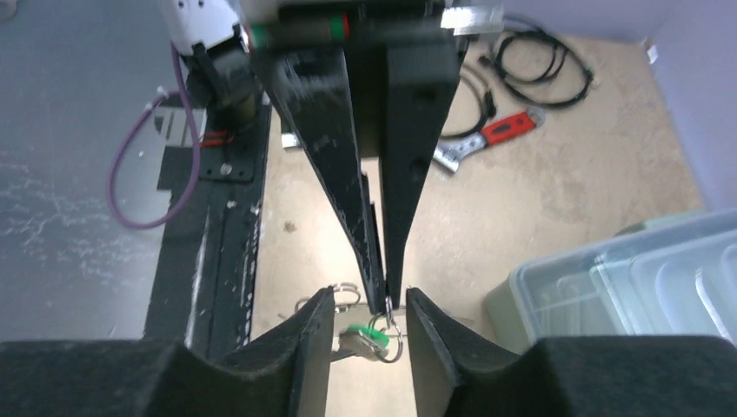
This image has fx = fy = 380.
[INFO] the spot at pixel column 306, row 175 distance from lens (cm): 52.4
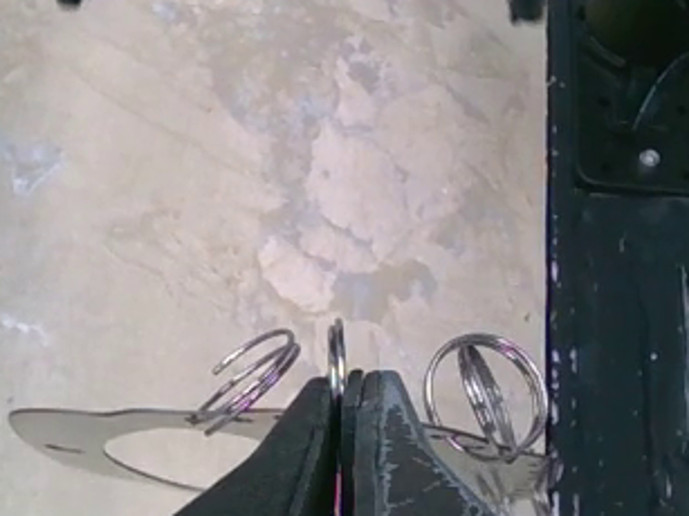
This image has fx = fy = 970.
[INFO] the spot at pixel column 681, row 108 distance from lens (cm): 47.8
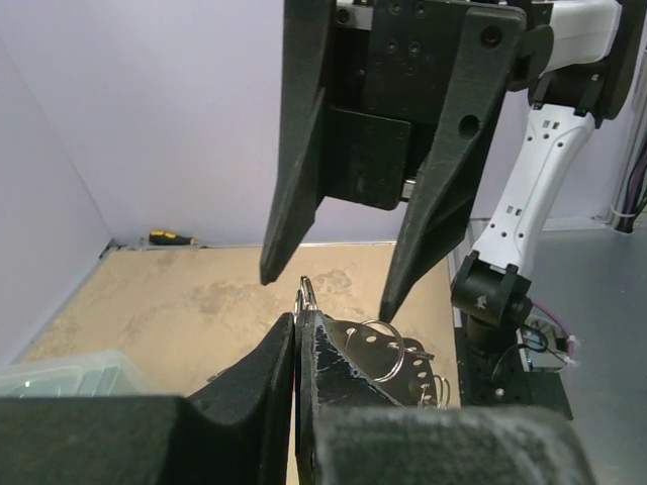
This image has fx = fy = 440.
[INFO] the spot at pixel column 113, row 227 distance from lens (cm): 99.7
